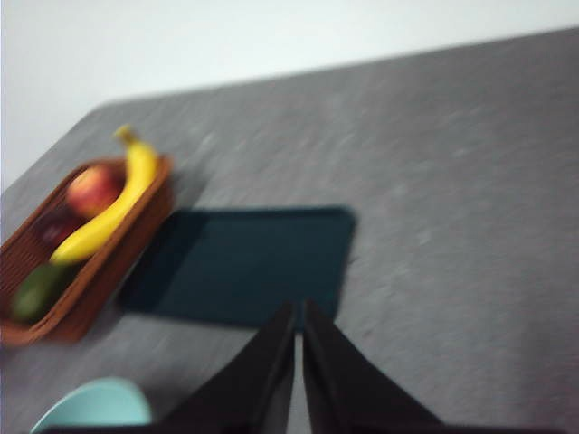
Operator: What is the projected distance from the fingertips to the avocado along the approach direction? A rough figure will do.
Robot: Roughly 30 cm.
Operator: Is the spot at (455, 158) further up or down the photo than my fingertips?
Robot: In the photo, the spot at (455, 158) appears further up.
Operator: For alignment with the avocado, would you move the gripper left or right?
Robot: Hmm, left.
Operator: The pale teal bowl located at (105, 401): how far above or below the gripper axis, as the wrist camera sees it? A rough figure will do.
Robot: Jog 20 cm down.
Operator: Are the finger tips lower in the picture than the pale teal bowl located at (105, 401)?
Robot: No.
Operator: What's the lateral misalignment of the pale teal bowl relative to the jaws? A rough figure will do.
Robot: Approximately 16 cm left.
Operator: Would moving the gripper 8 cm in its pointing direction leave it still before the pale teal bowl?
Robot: yes
